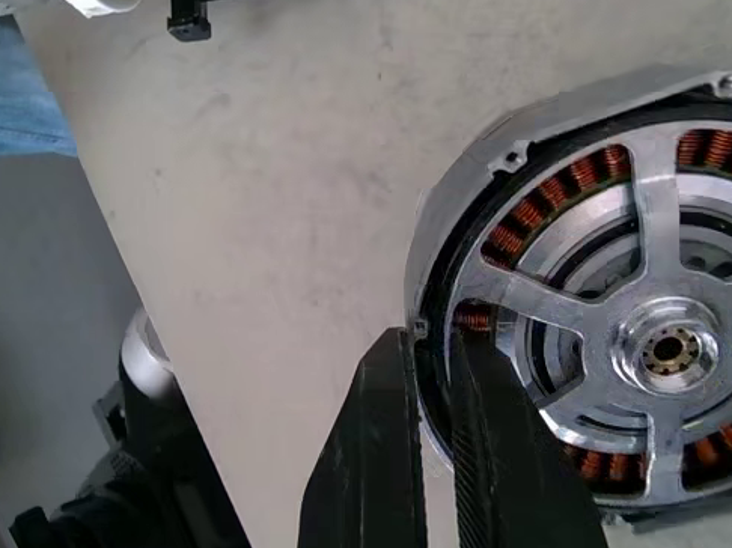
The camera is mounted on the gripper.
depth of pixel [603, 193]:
9.0 centimetres.
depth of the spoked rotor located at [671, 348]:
9.4 centimetres.
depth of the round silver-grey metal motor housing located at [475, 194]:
9.1 centimetres.
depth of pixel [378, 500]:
6.4 centimetres.
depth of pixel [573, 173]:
8.9 centimetres.
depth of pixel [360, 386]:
7.9 centimetres.
